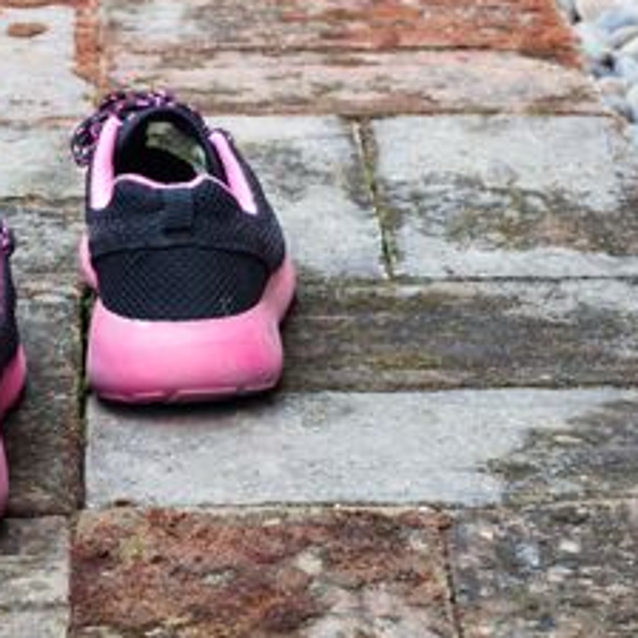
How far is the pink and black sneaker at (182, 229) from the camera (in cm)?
232.0
